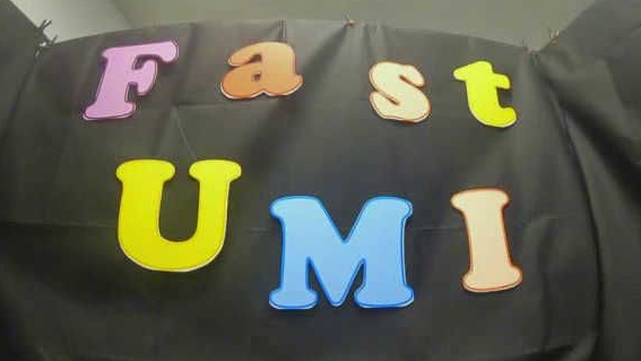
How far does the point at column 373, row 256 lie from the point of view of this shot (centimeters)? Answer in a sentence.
The point at column 373, row 256 sits about 87.6 centimeters away.

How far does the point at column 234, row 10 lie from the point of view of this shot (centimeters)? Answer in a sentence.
The point at column 234, row 10 sits about 247.2 centimeters away.

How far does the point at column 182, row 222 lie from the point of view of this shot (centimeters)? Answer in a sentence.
The point at column 182, row 222 sits about 88.0 centimeters away.

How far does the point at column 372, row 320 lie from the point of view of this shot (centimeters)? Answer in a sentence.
The point at column 372, row 320 sits about 81.9 centimeters away.

